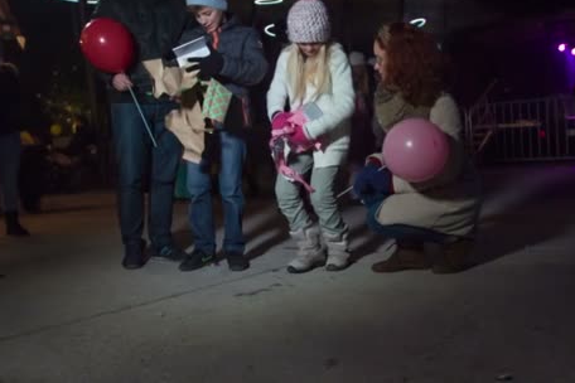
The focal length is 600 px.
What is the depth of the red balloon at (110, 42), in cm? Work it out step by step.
Edges: (107, 17), (107, 73)
True span ≈ 27.8 cm
Span in pixels = 73 − 17 = 56 px
Depth = focal length × true span ÷ span in pixels = 600 × 27.8 ÷ 56 = 297.9 cm
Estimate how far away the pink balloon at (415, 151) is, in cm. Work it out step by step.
Edges: (381, 150), (449, 150)
True span ≈ 29.9 cm
Span in pixels = 449 − 381 = 68 px
Depth = focal length × true span ÷ span in pixels = 600 × 29.9 ÷ 68 = 263.8 cm
